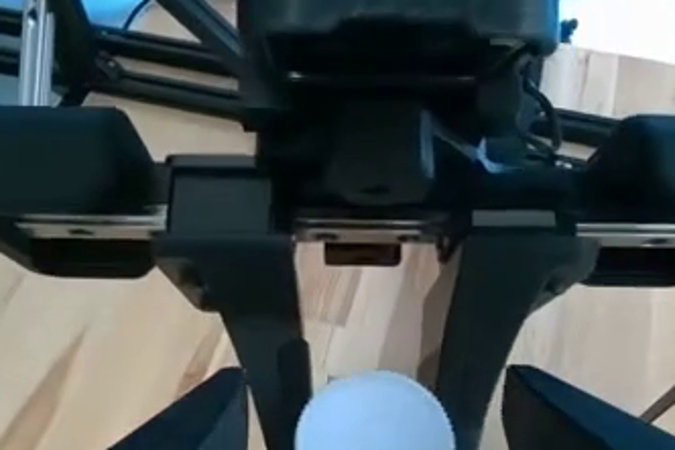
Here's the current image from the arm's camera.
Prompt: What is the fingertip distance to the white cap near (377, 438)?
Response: About 0.008 m.

